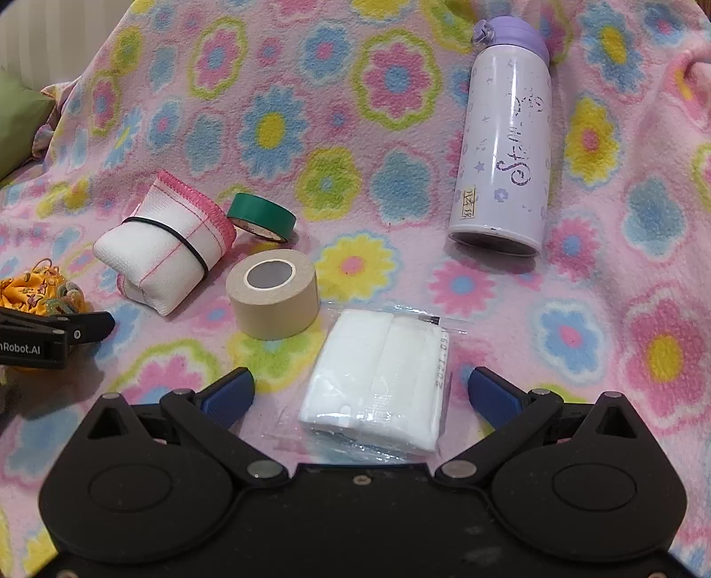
Give me the depth of pixel (649, 241).
(A) 13 centimetres (B) 25 centimetres (C) 7 centimetres
A
Next, the distance between pixel (588, 61) and pixel (184, 365).
(A) 59 centimetres (B) 17 centimetres (C) 32 centimetres (D) 110 centimetres
C
How far is pixel (96, 309) located from pixel (649, 241)?
(A) 14 centimetres (B) 22 centimetres (C) 35 centimetres (D) 8 centimetres
C
does pixel (469, 412) exceed 6 centimetres in distance from the camera
(A) No (B) Yes
B
